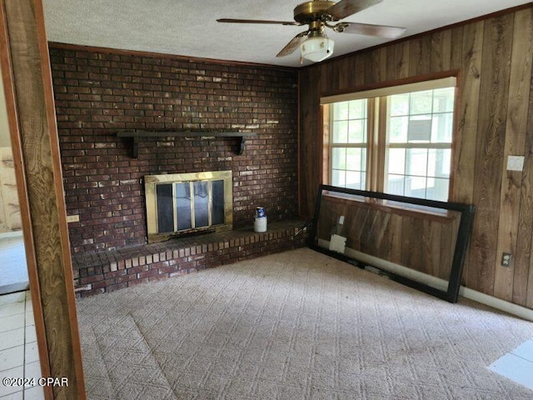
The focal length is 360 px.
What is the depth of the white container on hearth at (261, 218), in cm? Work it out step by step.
Opposite edges: (260, 206), (260, 232)
Physical size ~ 32.5 cm
Apparent size = 232 - 206 = 26 px
Distance from the camera = focal length * physical size / apparent size = 360 * 32.5 / 26 = 450.0 cm
